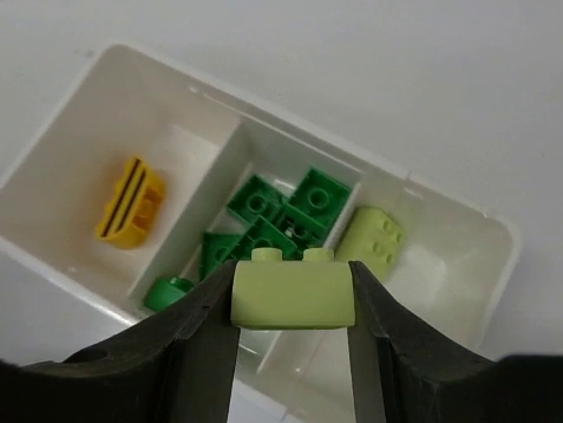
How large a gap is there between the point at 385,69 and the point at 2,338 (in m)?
0.35

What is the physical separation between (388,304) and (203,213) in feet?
0.73

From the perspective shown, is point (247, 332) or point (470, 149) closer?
point (247, 332)

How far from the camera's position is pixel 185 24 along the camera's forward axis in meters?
0.40

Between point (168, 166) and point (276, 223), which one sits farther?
point (168, 166)

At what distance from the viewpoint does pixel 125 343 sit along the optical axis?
0.08 m

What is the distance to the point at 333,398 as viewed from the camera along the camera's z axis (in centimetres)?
30.3

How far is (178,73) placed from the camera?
0.28m

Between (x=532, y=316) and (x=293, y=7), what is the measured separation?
0.31m

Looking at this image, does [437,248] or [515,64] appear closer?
[437,248]

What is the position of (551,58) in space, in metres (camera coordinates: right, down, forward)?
(0.223, -0.126, 0.365)

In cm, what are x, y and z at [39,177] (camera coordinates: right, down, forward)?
(-14.4, -2.0, 28.5)

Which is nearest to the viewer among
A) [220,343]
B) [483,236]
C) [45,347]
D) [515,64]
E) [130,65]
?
[220,343]

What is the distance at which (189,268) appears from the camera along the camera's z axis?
32.4 cm

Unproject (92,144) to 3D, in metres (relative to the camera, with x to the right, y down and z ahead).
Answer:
(-0.123, -0.044, 0.312)

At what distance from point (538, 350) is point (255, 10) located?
34.7 centimetres

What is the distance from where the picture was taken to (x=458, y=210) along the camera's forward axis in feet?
0.82

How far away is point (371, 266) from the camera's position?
0.30 metres

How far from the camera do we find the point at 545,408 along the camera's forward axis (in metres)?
0.03

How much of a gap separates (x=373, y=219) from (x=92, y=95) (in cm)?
19.2

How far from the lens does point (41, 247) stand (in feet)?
0.95

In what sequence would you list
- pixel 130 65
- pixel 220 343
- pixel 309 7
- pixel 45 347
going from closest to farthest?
1. pixel 220 343
2. pixel 130 65
3. pixel 45 347
4. pixel 309 7

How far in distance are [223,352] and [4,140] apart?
35.2 centimetres
